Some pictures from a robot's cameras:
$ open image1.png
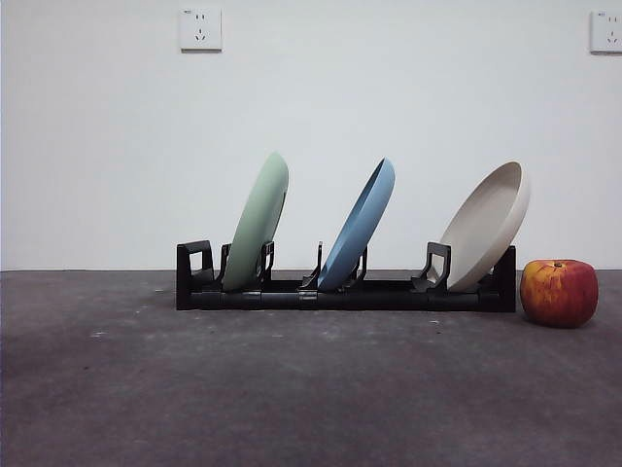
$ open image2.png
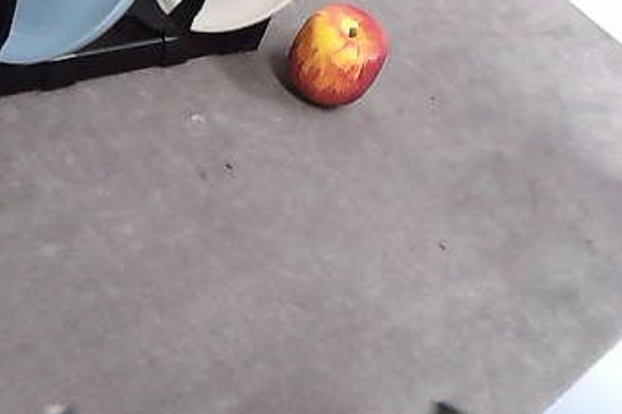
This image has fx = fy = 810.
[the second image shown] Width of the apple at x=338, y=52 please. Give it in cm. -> 6.8cm
